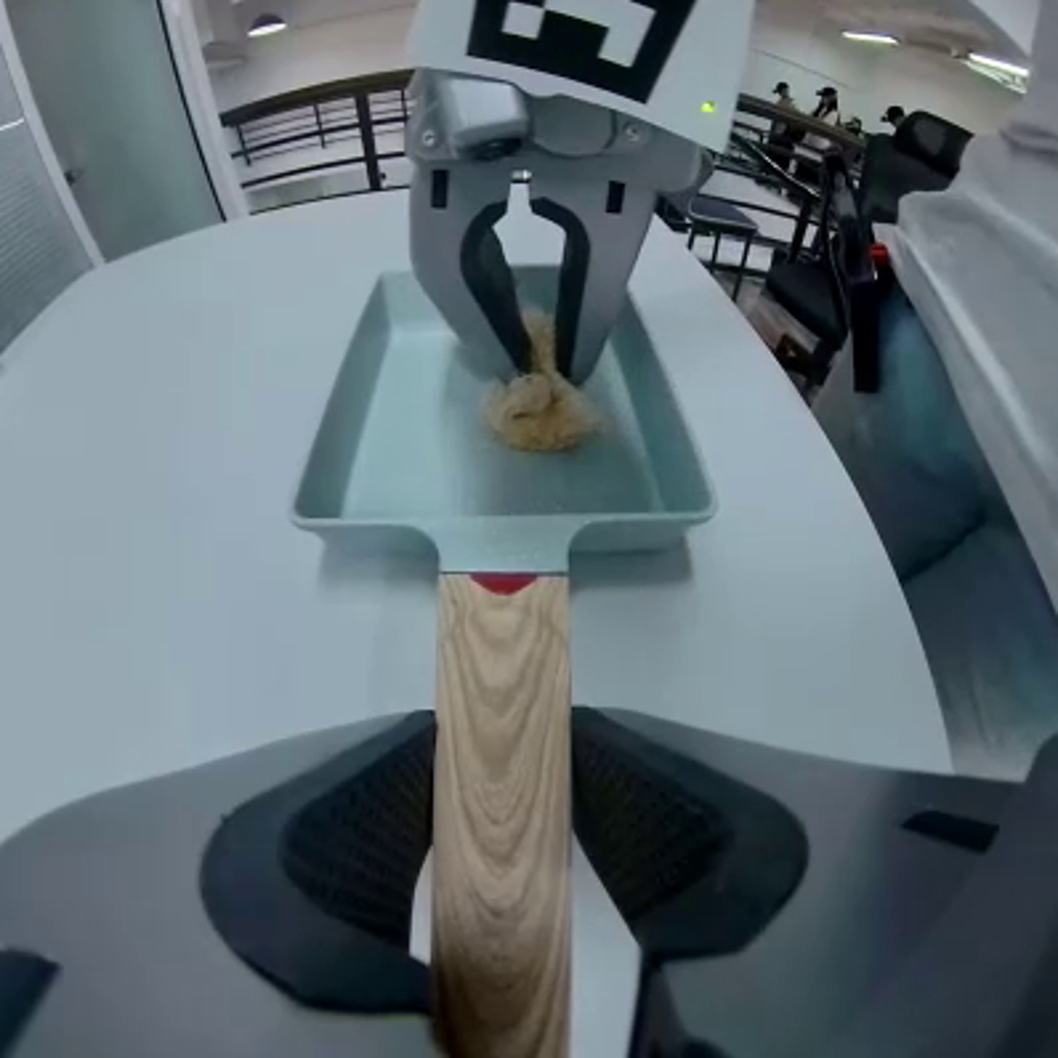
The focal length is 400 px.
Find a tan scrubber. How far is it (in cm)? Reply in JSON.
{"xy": [543, 413], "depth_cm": 18.1}
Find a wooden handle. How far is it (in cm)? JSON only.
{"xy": [501, 764], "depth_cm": 9.3}
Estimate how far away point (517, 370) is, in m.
0.19
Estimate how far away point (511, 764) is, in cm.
9.3
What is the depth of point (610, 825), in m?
0.08
